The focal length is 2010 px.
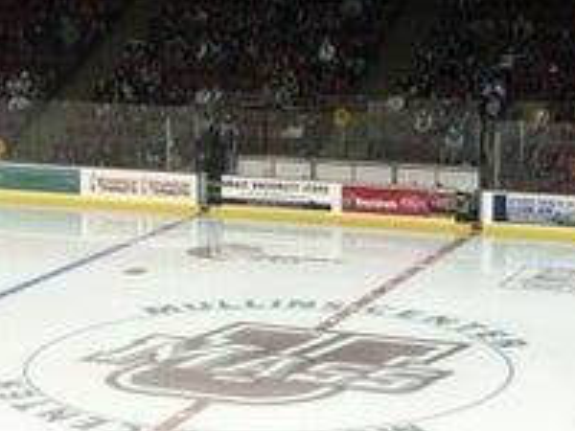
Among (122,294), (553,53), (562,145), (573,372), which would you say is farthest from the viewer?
(553,53)

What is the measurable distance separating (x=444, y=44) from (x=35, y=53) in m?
7.02

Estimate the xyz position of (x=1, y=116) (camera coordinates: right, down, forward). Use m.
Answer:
(-4.28, -1.49, 30.02)

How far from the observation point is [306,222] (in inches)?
1116

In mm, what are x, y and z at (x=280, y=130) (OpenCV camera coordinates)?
(-104, -1200, 28544)

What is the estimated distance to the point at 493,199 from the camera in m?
27.2

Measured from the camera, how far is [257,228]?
27666mm

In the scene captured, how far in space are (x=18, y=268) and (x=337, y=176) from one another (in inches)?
228

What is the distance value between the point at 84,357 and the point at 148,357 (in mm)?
611

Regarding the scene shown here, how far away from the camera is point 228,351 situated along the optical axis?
1952cm

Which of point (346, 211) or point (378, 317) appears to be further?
point (346, 211)

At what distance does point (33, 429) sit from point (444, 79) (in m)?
15.8

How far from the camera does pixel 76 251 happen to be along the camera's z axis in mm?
25448

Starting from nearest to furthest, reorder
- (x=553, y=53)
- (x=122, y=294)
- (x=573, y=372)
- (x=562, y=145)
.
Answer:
(x=573, y=372) < (x=122, y=294) < (x=562, y=145) < (x=553, y=53)

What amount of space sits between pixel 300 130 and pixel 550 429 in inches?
478

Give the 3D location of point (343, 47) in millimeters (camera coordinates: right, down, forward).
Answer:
(920, -2771, 33306)

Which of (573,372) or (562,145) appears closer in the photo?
(573,372)

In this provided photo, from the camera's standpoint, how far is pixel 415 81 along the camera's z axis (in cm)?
3139

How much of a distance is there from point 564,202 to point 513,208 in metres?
0.72

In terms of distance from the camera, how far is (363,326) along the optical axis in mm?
21011

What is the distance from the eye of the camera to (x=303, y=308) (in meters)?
21.9

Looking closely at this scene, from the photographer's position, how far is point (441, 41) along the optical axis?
107ft

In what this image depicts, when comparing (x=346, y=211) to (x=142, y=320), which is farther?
(x=346, y=211)
